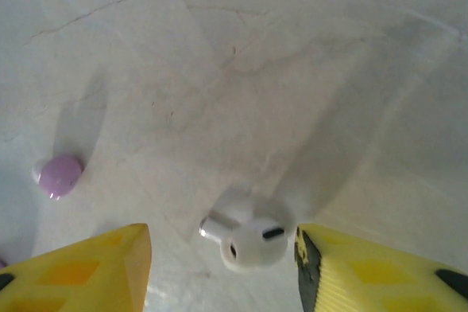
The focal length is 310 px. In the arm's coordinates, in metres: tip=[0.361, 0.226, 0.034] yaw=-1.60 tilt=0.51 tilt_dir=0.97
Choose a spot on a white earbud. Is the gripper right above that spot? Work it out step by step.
White earbud: pixel (247, 236)
Spot straight below the gripper: (231, 228)
Offset right in the image ≈ 0.006 m
Offset up in the image ≈ -0.002 m
Image right, in the arm's axes = (cos(yaw), sin(yaw)) = (cos(-1.60), sin(-1.60)) = (-0.029, -1.000)
Image up, in the arm's axes = (-sin(yaw), cos(yaw)) = (1.000, -0.029)
Move = offset right × image right + offset up × image up = 0.006 × (-0.029, -1.000) + (-0.002) × (1.000, -0.029) = (-0.002, -0.006) m
Goal = tip + move = (0.361, 0.226) + (-0.002, -0.006) = (0.359, 0.220) m
Length of the move = √((-0.002)² + (-0.006)²) = 0.006 m
Lined up (within 0.02 m)? 0.006 < 0.02, so yes
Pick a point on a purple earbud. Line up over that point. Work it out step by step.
Purple earbud: pixel (60, 174)
Spot straight below the gripper: (231, 228)
Offset right in the image ≈ -0.081 m
Offset up in the image ≈ 0.005 m
Image right, in the arm's axes = (cos(yaw), sin(yaw)) = (cos(-1.60), sin(-1.60)) = (-0.029, -1.000)
Image up, in the arm's axes = (-sin(yaw), cos(yaw)) = (1.000, -0.029)
Move = offset right × image right + offset up × image up = -0.081 × (-0.029, -1.000) + 0.005 × (1.000, -0.029) = (0.007, 0.081) m
Goal = tip + move = (0.361, 0.226) + (0.007, 0.081) = (0.368, 0.307) m
Length of the move = √(0.007² + 0.081²) = 0.081 m
Already lined up (within 0.02 m)? 0.081 ≥ 0.02, so no
